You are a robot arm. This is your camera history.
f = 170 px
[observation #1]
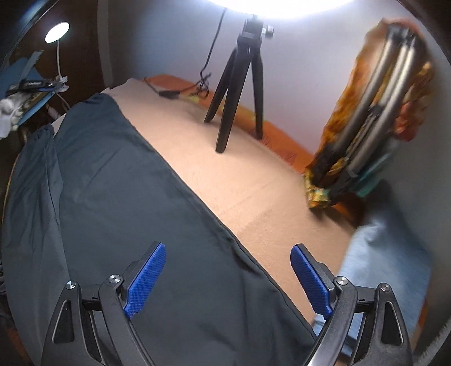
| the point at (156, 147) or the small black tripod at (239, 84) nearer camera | small black tripod at (239, 84) |
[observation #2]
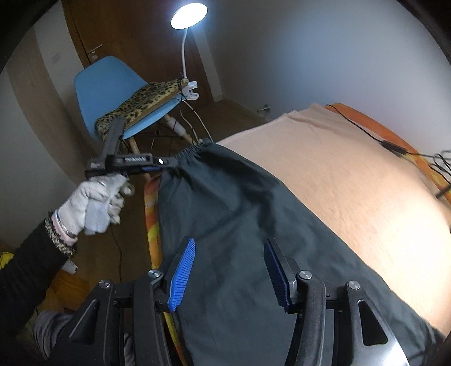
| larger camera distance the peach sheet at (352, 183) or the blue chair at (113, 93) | blue chair |
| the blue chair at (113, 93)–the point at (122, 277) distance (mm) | 949 |
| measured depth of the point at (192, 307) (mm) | 170 |
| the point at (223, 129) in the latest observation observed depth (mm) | 1031 |
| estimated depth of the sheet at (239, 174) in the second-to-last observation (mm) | 236 |
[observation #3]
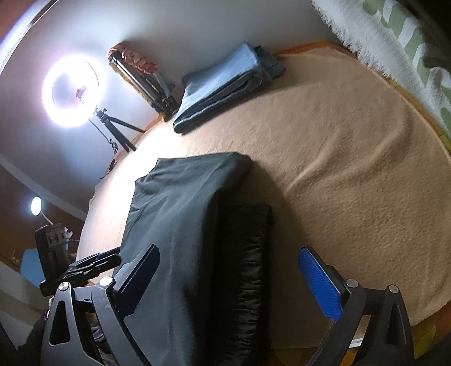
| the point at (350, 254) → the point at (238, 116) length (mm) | 261 |
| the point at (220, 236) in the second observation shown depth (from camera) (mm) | 220 |
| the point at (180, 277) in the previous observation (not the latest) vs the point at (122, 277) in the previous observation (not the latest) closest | point at (180, 277) in the previous observation (not the latest) |
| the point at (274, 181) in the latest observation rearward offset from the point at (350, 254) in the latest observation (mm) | 73 |
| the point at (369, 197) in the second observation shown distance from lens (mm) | 196 |
